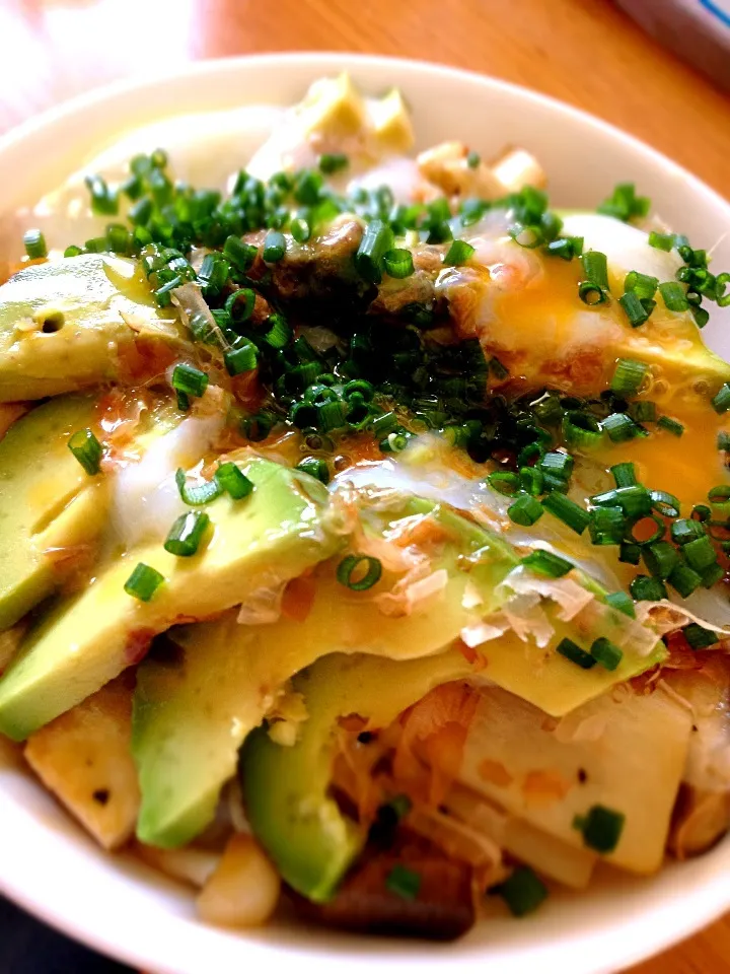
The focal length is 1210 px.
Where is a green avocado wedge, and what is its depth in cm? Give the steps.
Location: (336, 623)
Endpoints: (133, 737), (583, 578)
Apparent span = sqrt((583 - 133)^2 + (737 - 578)^2) = 477 px
Physical span: about 7.2 cm
Depth = focal length * physical span / apparent span = 1210 * 7.2 / 477 = 18.3 cm
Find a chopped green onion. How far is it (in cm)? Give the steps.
Location: (373, 251)
Endpoints: (367, 281), (380, 220)
Apparent span = sqrt((380 - 367)^2 + (281 - 220)^2) = 62 px
Physical span: about 1.1 cm
Depth = focal length * physical span / apparent span = 1210 * 1.1 / 62 = 21.5 cm
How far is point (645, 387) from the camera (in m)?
0.214
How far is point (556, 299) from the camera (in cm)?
21.6
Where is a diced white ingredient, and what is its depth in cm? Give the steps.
Location: (240, 887)
Endpoints: (223, 925), (258, 845)
Apparent span = sqrt((258 - 223)^2 + (925 - 845)^2) = 87 px
Physical span: about 1.3 cm
Depth = focal length * physical span / apparent span = 1210 * 1.3 / 87 = 18.1 cm
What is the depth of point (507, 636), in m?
0.185
